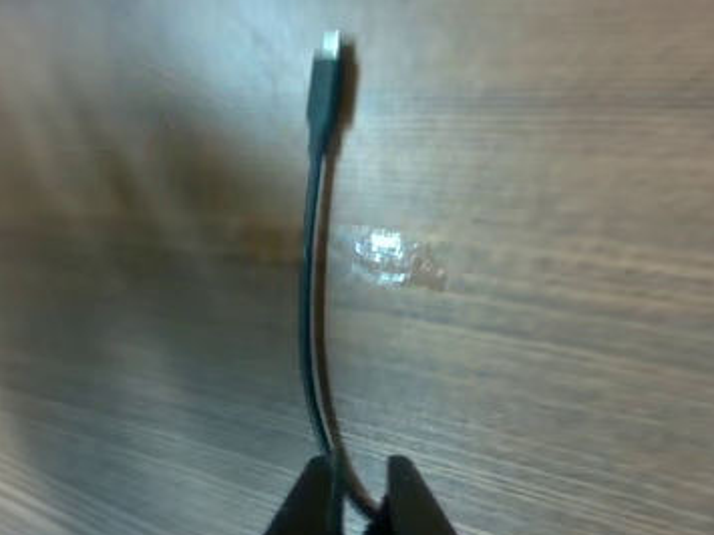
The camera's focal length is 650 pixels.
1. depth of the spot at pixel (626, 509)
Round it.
19 centimetres
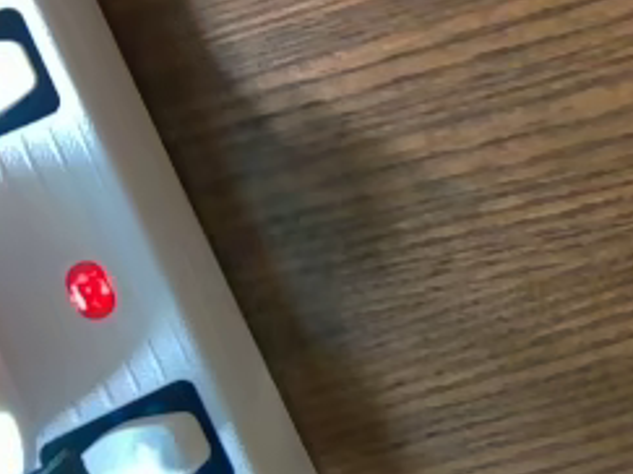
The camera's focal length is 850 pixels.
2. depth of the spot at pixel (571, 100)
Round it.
12 centimetres
